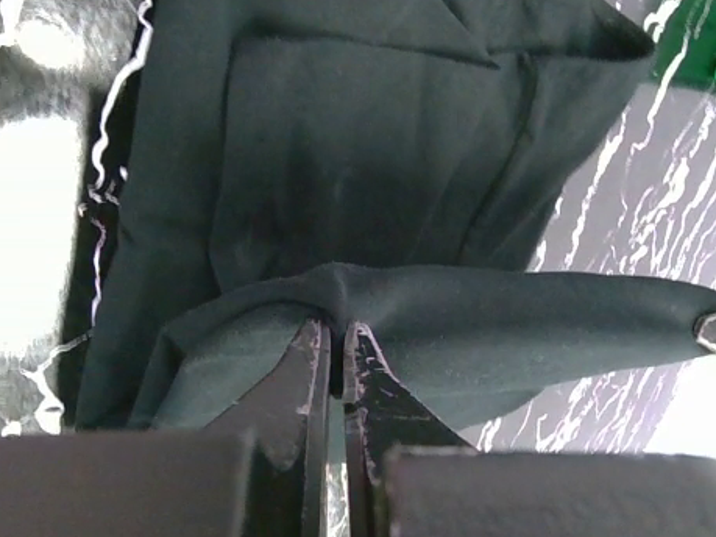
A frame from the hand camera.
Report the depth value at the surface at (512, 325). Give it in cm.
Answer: 22.9
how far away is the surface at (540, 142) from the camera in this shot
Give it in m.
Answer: 0.339
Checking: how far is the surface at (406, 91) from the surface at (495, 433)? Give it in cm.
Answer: 33.4
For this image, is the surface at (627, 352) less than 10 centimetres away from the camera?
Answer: no
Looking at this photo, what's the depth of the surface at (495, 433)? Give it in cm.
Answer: 51.1
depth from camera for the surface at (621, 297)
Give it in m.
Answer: 0.280
